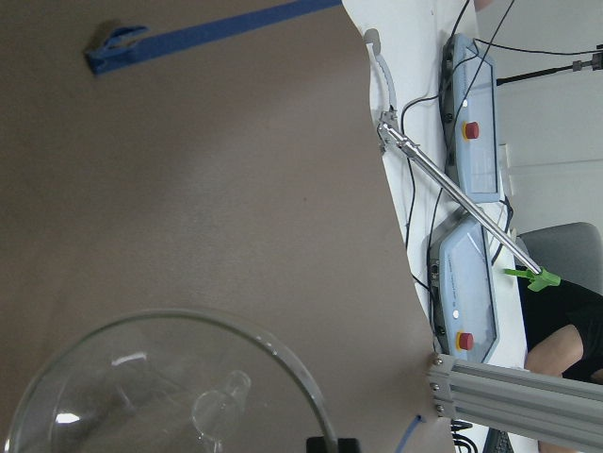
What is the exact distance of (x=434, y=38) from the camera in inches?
28.76

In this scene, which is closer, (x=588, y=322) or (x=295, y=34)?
(x=295, y=34)

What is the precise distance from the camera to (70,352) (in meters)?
0.191

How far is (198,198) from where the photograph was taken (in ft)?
0.801

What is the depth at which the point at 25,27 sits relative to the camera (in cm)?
17.9

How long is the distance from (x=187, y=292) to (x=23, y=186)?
9.4cm

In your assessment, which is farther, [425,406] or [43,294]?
[425,406]

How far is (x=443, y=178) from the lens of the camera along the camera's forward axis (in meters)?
0.655

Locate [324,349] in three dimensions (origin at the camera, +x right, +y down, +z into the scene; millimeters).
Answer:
(17, 91, 330)

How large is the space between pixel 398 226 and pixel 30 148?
12.34 inches

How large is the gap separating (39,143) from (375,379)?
316 mm

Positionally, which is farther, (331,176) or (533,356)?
(533,356)

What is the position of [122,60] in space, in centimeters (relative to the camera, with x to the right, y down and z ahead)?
(-8.7, -8.1, 21.1)

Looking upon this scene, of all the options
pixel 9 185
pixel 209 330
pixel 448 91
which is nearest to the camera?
pixel 9 185

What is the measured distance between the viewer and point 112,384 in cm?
20.0

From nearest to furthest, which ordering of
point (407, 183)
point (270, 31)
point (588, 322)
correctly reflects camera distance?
1. point (270, 31)
2. point (407, 183)
3. point (588, 322)

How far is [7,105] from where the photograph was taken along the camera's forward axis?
0.174m

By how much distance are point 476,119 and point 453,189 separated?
192mm

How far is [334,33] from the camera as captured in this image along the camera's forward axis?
0.343 metres

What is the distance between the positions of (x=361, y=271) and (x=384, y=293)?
0.045m

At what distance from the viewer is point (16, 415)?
175 mm

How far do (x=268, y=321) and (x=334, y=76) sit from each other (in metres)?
0.193

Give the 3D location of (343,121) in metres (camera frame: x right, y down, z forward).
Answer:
(0.033, -0.086, 0.351)
